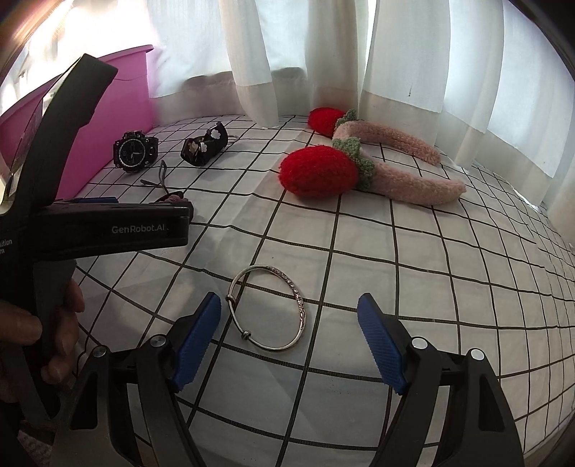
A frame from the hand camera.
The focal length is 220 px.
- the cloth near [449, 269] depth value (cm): 13.6
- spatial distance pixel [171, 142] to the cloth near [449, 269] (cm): 38.2
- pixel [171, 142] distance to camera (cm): 28.1
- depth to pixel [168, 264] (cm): 13.8
